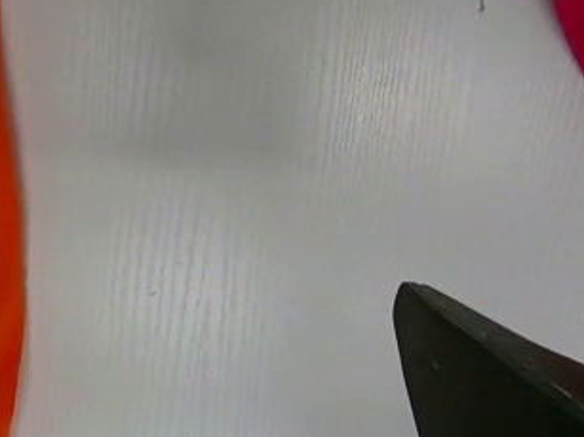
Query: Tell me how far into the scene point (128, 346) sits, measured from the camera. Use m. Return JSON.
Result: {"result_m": 0.366}
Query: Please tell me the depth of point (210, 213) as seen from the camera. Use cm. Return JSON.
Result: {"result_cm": 34.9}
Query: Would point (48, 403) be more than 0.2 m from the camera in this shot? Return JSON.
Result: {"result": true}
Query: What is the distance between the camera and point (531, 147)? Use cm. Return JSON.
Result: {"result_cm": 35.0}
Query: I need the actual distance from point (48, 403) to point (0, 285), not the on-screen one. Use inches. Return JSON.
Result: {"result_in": 2.9}
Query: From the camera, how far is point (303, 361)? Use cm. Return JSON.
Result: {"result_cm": 37.4}
